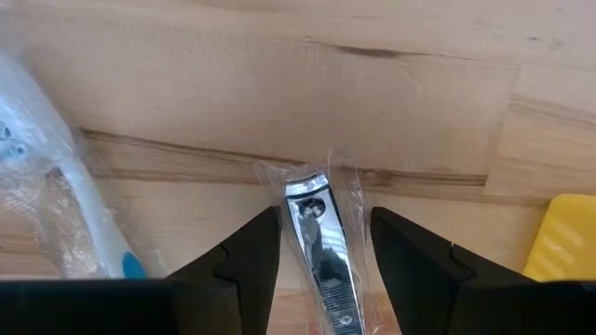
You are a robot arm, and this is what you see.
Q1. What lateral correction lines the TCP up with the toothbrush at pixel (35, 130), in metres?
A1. 0.086 metres left

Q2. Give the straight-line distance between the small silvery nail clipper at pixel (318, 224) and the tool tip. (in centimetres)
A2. 0.5 centimetres

